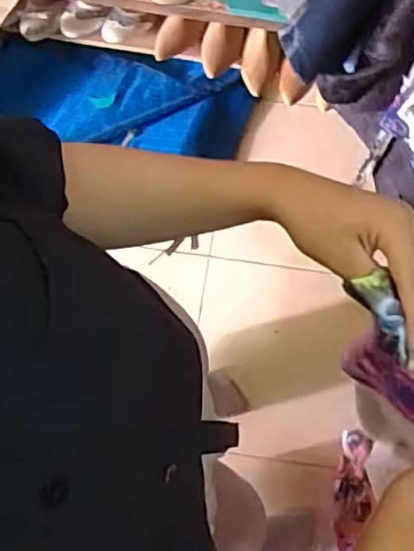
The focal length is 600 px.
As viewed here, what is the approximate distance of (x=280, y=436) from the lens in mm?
1294

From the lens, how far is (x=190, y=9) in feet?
2.725

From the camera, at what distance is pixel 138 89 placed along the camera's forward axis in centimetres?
139.9

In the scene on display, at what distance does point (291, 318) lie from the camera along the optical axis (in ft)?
4.421

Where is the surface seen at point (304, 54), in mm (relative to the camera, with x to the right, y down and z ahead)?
(102, -230, 598)

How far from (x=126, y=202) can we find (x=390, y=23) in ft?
1.067

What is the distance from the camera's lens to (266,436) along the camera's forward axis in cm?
129.8

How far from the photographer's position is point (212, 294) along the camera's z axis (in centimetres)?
138.7

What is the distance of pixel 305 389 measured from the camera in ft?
4.255

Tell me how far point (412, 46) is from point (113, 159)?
32.0 cm

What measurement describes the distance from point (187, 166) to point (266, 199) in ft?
0.224

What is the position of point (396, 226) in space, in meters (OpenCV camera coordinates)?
(0.112, -0.030, 0.347)

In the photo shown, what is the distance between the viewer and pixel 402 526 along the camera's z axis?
33.8 centimetres

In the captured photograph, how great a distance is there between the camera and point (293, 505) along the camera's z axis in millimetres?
1311

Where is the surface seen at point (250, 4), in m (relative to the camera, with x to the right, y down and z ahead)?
(0.061, -0.378, 0.798)
